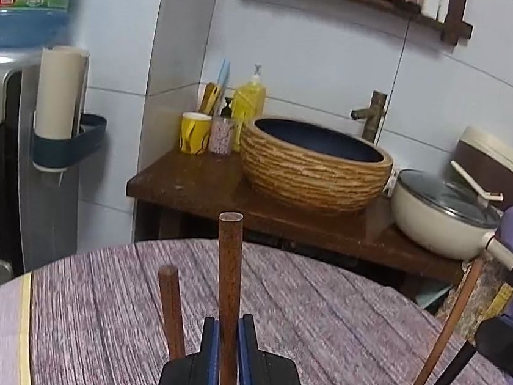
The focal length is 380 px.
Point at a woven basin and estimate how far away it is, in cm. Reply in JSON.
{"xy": [316, 163], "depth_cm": 73.6}
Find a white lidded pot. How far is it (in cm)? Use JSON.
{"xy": [447, 212], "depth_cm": 68.8}
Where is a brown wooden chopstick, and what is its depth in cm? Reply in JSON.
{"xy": [228, 273], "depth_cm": 11.0}
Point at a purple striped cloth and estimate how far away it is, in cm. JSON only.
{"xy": [349, 310], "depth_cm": 53.8}
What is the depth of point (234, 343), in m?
0.121
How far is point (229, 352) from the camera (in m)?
0.122
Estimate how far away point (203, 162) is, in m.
0.996
